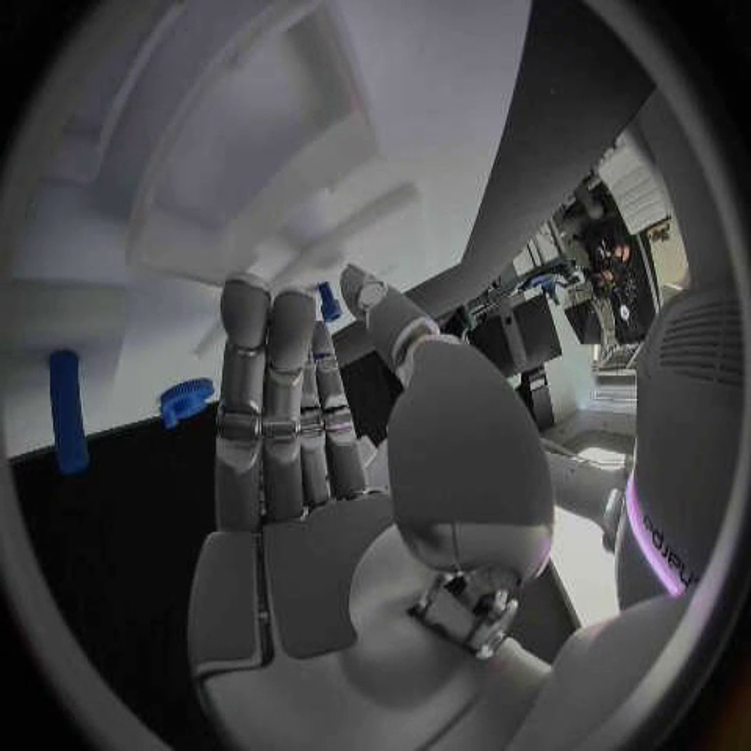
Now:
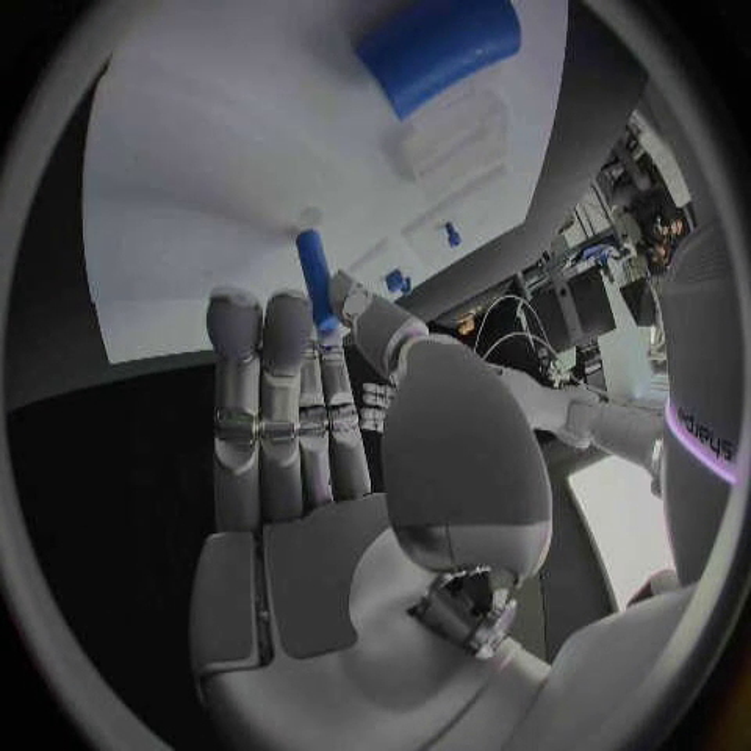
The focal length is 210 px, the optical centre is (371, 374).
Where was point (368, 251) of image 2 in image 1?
[208, 335]
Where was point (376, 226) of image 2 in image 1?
[194, 311]
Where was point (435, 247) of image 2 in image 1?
hidden
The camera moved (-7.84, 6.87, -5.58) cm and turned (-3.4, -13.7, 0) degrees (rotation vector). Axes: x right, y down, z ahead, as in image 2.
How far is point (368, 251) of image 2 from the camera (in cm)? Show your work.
Same point in image 1: (208, 335)
Lens distortion: too large to triangulate
Depth ≈ 19.5 cm
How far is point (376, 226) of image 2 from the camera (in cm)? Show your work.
Same point in image 1: (194, 311)
Lens distortion: too large to triangulate
Depth ≈ 16.5 cm
